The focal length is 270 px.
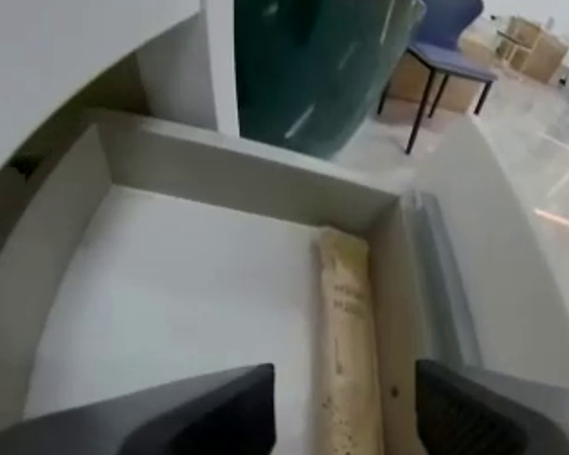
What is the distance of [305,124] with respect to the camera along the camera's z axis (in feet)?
1.661

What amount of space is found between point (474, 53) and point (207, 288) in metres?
1.619

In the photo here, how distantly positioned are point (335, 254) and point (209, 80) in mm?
149

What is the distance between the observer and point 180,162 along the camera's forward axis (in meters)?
0.187

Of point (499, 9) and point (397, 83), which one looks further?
point (499, 9)

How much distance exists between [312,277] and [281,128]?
389mm

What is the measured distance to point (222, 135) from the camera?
0.179 metres

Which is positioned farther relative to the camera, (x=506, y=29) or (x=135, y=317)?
(x=506, y=29)

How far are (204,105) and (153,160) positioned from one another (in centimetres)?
5.2

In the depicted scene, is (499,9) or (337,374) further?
(499,9)

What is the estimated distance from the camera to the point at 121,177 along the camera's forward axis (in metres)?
0.202

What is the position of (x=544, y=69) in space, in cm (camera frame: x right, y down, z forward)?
(282.9, -189.8, 196.0)

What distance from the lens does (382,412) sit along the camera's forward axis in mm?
149

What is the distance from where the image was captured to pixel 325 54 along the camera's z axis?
35.5cm

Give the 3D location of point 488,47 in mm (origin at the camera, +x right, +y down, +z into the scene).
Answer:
(987, -953, 994)

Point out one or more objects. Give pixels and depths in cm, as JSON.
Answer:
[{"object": "long brown paper packet", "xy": [348, 398], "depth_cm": 15.2}, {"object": "open drawer", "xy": [155, 303], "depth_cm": 16.7}]

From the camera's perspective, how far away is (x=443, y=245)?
145 mm

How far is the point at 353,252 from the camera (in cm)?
21.1
